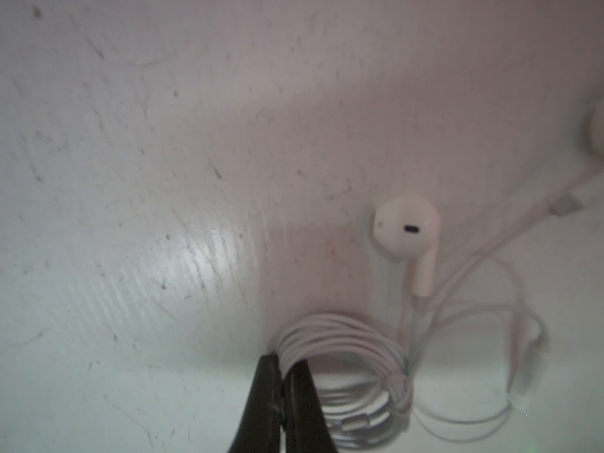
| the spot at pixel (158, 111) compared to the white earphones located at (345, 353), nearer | The spot at pixel (158, 111). |
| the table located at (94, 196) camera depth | 76 mm. |
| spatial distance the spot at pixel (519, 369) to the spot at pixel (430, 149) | 84 mm. |
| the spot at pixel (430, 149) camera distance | 71 mm. |
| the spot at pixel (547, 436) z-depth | 109 mm. |
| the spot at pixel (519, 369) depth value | 97 mm. |
